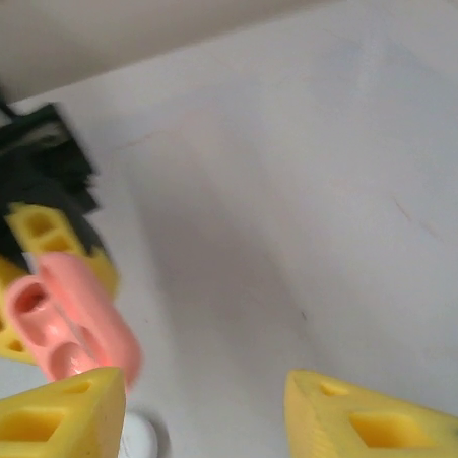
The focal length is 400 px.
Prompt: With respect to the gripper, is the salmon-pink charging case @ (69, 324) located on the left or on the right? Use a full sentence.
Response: The salmon-pink charging case lies to the gripper's left.

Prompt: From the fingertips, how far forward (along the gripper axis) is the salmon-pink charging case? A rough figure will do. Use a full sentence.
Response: Looking down the gripper's axis, the fingertips are behind the salmon-pink charging case by 0.06 m.

